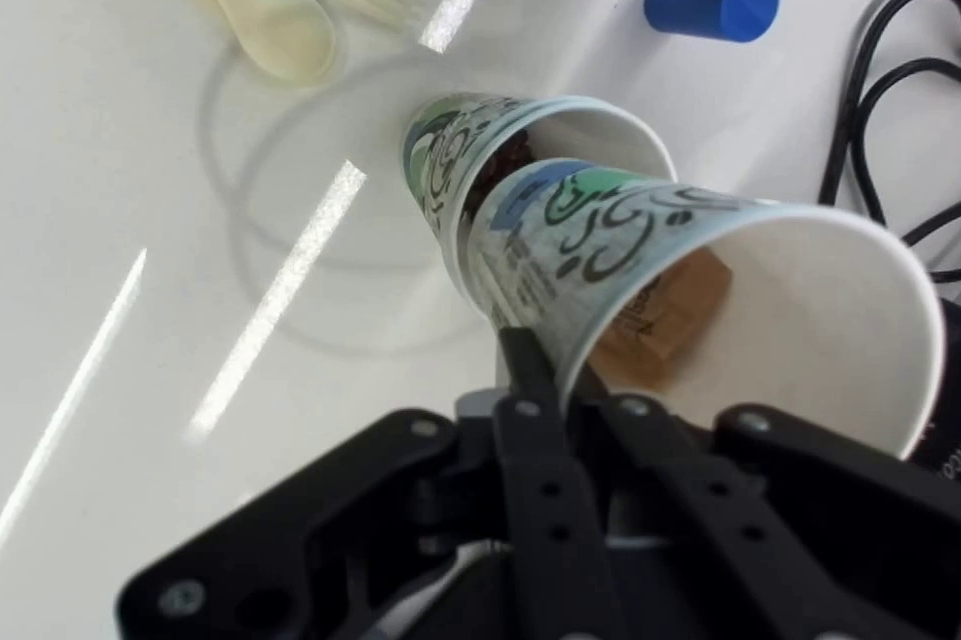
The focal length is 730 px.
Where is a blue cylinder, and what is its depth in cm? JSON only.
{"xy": [714, 4], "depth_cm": 31.3}
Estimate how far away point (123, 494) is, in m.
0.39
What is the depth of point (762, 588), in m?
0.08
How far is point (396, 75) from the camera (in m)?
0.34
